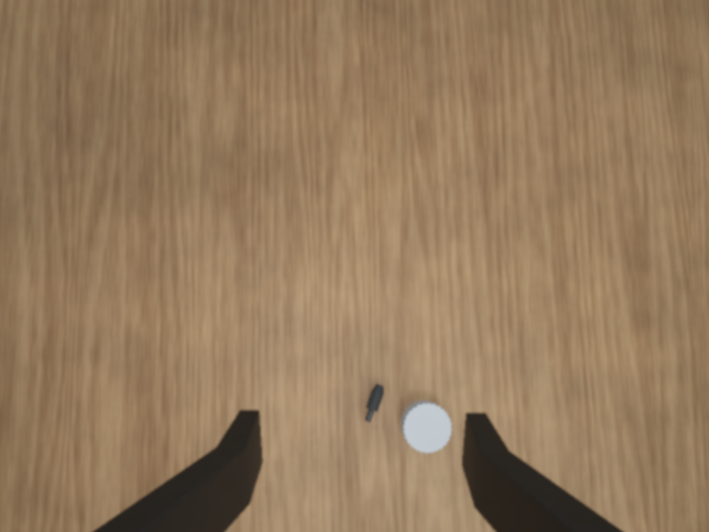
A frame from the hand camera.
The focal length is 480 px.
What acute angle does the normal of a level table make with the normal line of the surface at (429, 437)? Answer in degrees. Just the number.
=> 0
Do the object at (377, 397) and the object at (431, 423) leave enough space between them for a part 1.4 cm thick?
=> Yes
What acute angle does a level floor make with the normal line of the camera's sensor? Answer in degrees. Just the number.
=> 82
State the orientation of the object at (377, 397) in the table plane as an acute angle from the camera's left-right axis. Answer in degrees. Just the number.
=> 70
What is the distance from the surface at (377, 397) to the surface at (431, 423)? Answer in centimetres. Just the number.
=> 5.2
